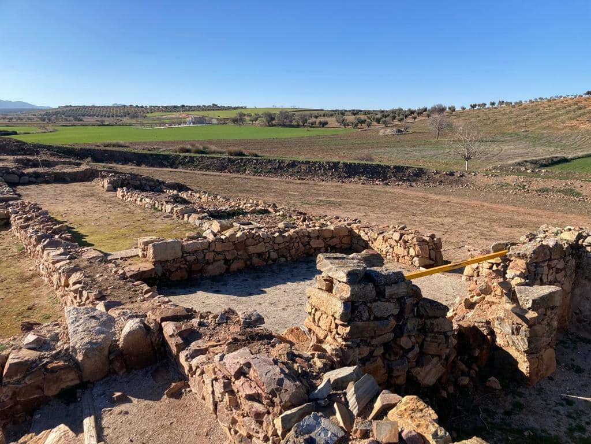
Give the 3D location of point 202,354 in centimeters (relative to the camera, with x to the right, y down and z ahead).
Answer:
(-124, 176, 529)

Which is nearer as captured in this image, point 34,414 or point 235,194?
point 34,414

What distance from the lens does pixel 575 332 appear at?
8.27 metres

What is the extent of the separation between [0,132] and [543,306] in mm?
65777

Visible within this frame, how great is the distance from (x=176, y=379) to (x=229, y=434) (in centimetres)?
144

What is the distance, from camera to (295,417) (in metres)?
3.76

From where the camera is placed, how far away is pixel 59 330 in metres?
5.89

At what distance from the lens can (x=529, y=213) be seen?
21547mm

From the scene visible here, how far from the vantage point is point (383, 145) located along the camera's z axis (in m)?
53.9

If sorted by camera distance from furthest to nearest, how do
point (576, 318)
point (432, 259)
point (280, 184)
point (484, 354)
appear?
point (280, 184) > point (432, 259) > point (576, 318) > point (484, 354)

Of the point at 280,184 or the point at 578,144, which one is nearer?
the point at 280,184

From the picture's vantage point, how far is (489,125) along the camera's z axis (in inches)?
2707

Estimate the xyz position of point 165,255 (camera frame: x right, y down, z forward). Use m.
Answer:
(-3.34, 0.87, 10.22)

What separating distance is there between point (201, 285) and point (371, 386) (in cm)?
702

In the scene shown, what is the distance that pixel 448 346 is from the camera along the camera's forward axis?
618cm

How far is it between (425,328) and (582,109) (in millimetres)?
81544

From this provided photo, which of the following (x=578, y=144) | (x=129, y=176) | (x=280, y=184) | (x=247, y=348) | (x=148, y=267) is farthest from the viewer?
(x=578, y=144)

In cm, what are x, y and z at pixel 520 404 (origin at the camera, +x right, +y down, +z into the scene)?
(344, 279, 605)

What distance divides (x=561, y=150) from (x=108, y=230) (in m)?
47.8

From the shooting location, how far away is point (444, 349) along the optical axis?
6.13 meters

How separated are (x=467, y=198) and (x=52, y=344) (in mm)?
25804

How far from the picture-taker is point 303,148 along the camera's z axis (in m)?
51.5
